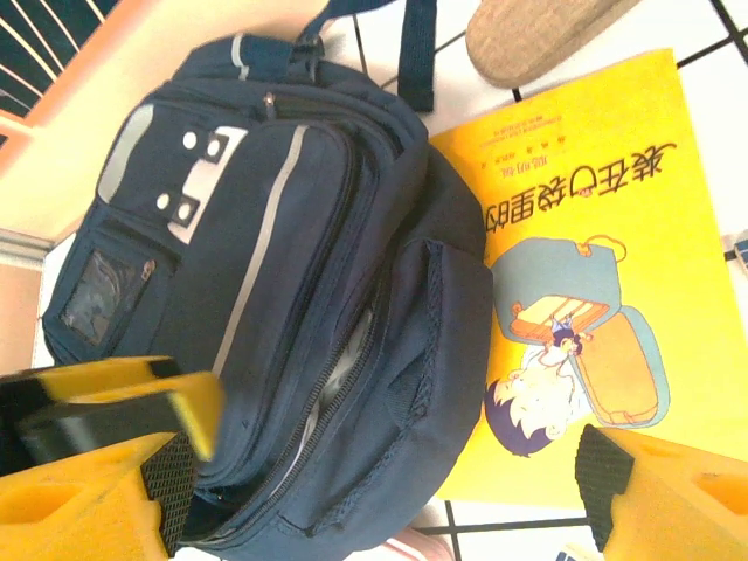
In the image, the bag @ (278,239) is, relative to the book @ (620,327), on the left.
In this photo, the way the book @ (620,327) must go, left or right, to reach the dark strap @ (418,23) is left.
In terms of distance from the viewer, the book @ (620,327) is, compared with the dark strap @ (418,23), closer.
